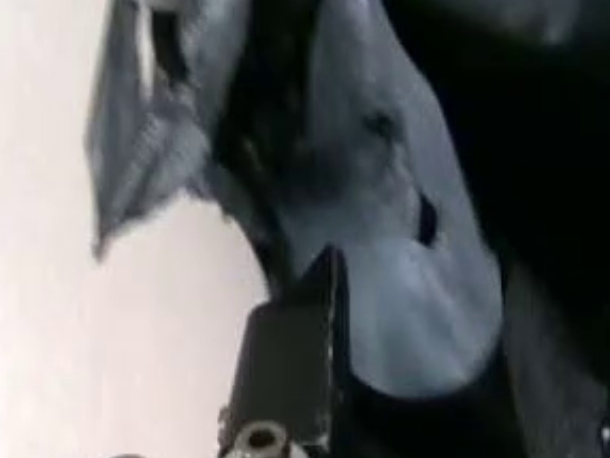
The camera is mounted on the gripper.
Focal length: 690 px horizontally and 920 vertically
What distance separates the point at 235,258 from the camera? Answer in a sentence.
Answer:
Measured from the camera, the point at 235,258 is 23.3 cm away.
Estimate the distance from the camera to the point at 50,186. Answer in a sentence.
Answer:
The estimated depth of the point at 50,186 from the camera is 27.8 cm.
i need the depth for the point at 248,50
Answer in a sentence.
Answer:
The distance from the camera to the point at 248,50 is 14.9 cm.
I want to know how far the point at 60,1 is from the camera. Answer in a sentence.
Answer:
The picture puts the point at 60,1 at a depth of 24.0 cm.
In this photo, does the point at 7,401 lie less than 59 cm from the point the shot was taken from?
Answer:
yes
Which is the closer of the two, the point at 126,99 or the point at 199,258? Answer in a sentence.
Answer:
Comparing the point at 126,99 with the point at 199,258, the nearer to the camera is the point at 126,99.
